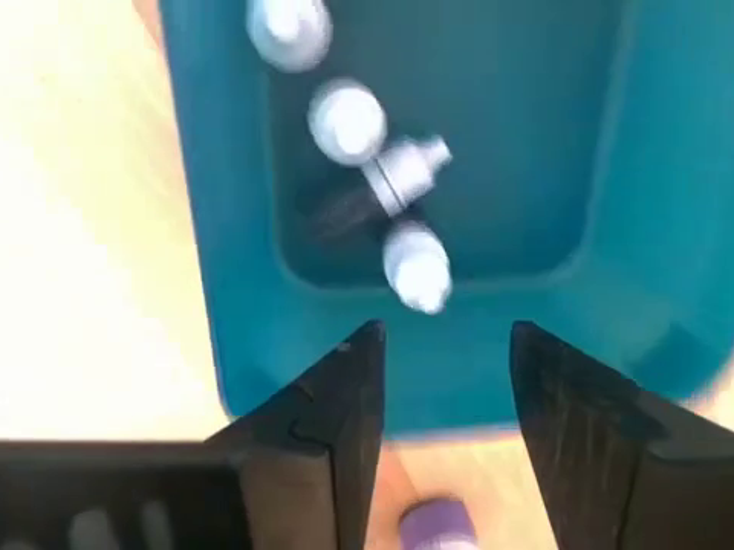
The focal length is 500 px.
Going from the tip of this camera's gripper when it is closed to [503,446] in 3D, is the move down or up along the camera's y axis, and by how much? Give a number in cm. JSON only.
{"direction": "down", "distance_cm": 5.7}

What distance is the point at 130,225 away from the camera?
15.7cm

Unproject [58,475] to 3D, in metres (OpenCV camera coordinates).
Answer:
(-0.022, 0.014, 0.037)

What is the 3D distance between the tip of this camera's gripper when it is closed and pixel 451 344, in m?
0.047

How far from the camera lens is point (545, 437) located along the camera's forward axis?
83mm

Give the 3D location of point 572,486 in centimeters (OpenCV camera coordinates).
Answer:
(3.1, 3.2, 7.3)

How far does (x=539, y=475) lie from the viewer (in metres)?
0.087

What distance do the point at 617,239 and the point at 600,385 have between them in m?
0.101

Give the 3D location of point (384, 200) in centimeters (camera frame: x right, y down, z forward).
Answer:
(0.6, -2.2, 14.7)

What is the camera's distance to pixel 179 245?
162mm

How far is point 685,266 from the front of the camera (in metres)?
0.130

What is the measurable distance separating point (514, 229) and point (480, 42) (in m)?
0.061

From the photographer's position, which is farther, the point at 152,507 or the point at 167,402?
the point at 167,402

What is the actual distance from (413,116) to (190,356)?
112 mm

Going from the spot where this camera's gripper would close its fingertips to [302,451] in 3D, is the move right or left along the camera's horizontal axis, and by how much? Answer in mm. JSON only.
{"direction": "left", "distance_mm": 25}

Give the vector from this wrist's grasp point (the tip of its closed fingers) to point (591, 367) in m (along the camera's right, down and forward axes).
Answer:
(0.019, -0.003, -0.029)

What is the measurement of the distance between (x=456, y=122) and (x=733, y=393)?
18.5cm

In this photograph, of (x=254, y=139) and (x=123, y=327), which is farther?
(x=123, y=327)

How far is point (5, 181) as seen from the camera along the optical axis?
0.149 meters

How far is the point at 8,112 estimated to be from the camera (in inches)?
5.56

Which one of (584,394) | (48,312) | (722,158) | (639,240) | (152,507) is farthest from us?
(48,312)

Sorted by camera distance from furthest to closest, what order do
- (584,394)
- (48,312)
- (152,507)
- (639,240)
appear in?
1. (48,312)
2. (639,240)
3. (584,394)
4. (152,507)

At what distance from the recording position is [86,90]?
141mm

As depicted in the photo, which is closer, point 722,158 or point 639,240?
point 722,158

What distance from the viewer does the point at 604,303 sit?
15.6 centimetres

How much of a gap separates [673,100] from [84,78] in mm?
163

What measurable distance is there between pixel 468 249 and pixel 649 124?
6.7 centimetres
